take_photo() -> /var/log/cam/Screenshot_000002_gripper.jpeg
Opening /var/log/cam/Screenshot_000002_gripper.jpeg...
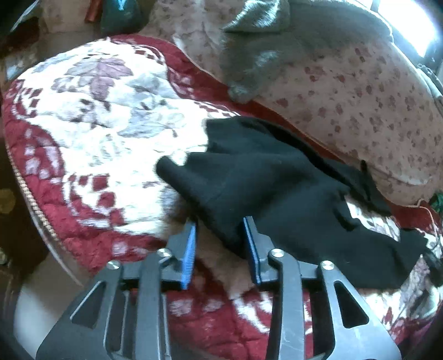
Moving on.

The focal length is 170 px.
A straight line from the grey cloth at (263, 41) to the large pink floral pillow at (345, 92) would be 11.0 in long.
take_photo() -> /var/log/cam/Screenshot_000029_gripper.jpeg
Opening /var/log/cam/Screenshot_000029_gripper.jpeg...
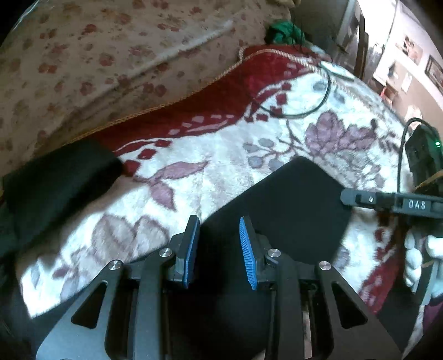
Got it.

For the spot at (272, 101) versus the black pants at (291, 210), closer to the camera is the black pants at (291, 210).
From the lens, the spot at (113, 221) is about 5.1 in away.
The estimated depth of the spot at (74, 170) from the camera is 5.0 in.
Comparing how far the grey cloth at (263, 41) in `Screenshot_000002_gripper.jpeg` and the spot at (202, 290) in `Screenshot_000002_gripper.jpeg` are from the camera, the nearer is the spot at (202, 290) in `Screenshot_000002_gripper.jpeg`.
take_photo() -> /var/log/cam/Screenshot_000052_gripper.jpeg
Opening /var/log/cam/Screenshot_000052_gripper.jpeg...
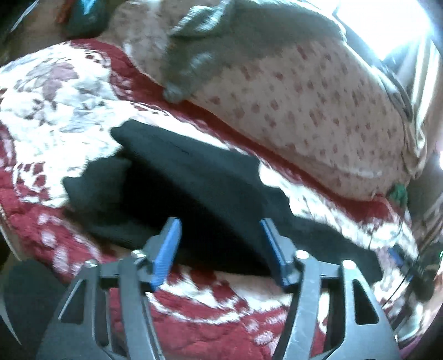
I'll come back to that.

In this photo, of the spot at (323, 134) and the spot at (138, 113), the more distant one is the spot at (323, 134).
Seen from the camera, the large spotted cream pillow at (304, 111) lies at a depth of 17.9 in.
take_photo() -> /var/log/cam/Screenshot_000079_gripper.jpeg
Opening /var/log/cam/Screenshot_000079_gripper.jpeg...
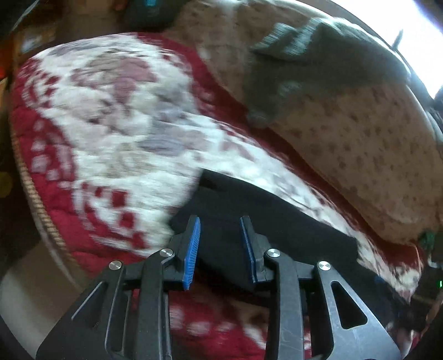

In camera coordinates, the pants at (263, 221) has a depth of 7.3 in.
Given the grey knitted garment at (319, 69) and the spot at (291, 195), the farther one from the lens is the grey knitted garment at (319, 69).
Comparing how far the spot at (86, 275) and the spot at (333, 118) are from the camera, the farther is the spot at (333, 118).
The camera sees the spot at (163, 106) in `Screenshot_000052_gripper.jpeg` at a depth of 15.7 in.
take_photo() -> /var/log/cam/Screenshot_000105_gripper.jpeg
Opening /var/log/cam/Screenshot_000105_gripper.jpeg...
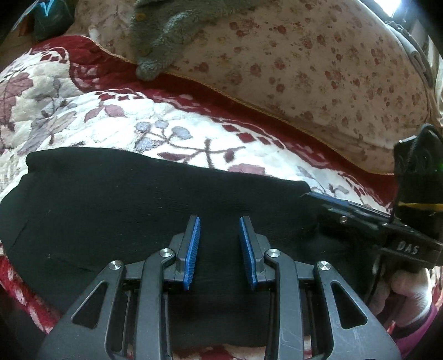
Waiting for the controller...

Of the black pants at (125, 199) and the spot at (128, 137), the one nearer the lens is the black pants at (125, 199).
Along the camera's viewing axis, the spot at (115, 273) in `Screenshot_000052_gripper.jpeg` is 2.4 in out.
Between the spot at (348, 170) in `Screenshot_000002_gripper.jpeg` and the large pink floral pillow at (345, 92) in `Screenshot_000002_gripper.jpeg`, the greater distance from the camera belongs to the large pink floral pillow at (345, 92) in `Screenshot_000002_gripper.jpeg`.
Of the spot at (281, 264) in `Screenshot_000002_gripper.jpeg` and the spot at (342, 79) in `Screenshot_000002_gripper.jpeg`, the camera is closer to the spot at (281, 264) in `Screenshot_000002_gripper.jpeg`.
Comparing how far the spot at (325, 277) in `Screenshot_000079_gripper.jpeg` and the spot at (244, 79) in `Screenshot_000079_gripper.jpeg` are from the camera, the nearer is the spot at (325, 277) in `Screenshot_000079_gripper.jpeg`.
